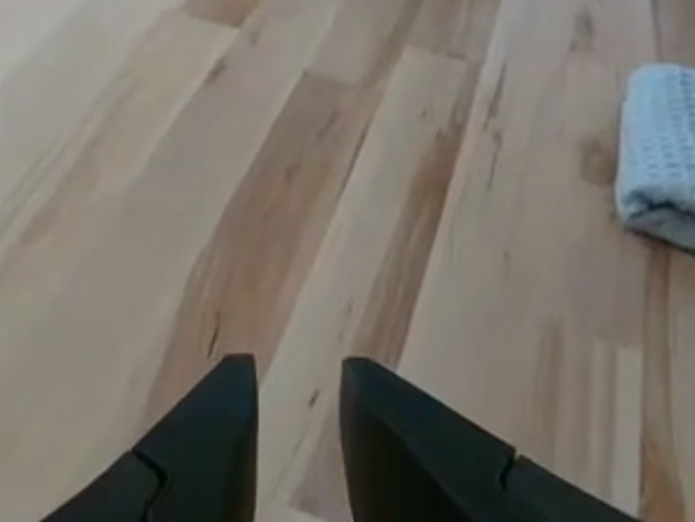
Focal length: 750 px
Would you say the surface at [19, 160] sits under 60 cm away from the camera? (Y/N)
Y
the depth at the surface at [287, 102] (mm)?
376 mm
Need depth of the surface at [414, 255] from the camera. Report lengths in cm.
32 cm
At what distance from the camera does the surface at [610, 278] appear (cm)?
33 cm
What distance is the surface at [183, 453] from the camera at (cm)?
7 cm
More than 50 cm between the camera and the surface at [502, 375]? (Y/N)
N
